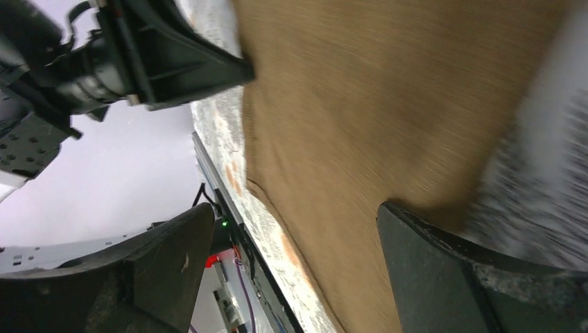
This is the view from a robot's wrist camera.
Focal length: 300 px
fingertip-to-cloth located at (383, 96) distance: 3 in
